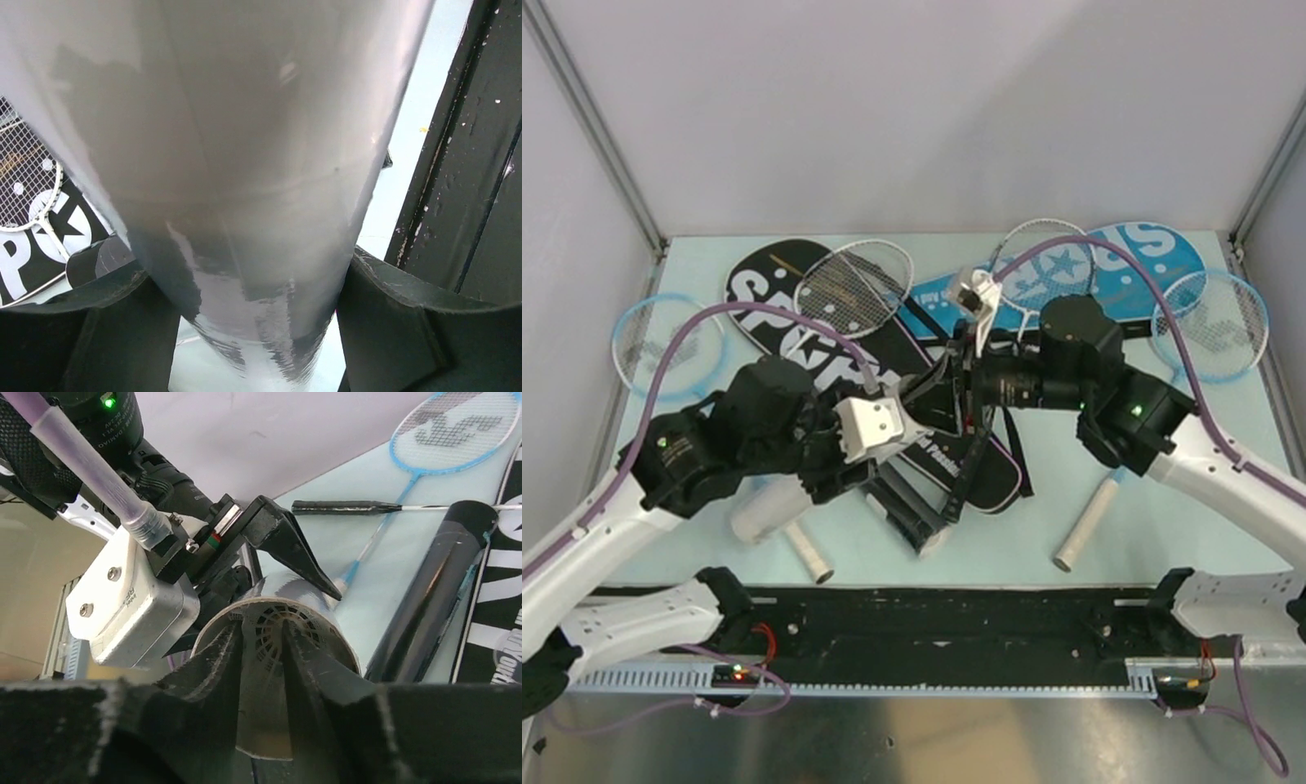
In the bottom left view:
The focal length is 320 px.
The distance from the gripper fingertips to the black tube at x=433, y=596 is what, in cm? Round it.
34 centimetres
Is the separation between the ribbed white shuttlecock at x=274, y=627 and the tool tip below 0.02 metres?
Yes
